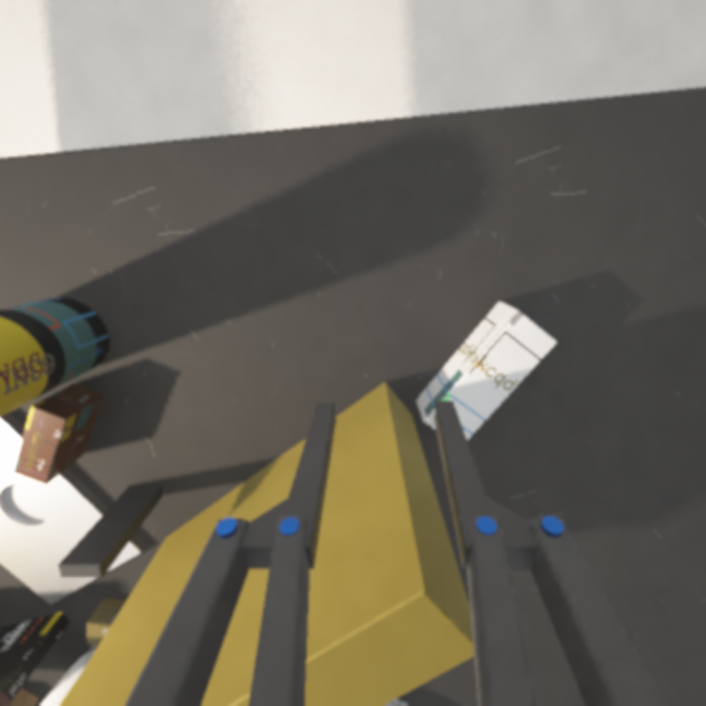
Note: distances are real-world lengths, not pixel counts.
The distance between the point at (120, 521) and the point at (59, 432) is 74 mm.
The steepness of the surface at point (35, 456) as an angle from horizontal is 0°.
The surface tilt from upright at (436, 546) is 0°.
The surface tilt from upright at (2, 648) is 0°.
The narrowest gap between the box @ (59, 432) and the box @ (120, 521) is 41 mm.
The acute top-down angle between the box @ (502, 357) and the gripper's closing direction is 51°.
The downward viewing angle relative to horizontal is 72°.
